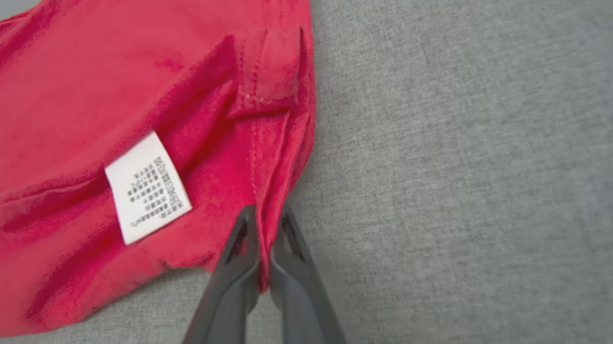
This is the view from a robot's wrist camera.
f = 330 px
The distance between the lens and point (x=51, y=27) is 207 millimeters.
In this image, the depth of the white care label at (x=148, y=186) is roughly 115 millimeters.
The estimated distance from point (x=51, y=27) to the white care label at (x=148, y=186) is 185 millimeters.
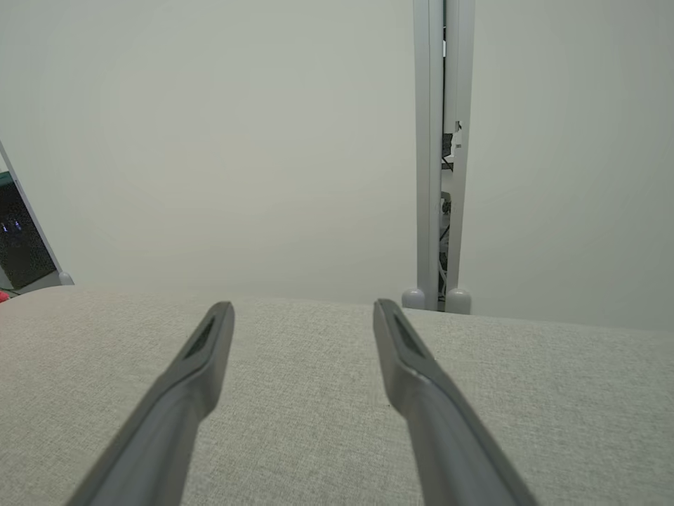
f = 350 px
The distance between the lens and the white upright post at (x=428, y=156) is 531 millimeters.
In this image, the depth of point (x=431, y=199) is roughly 555 millimeters.
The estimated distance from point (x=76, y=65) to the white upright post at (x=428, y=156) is 676 millimeters.
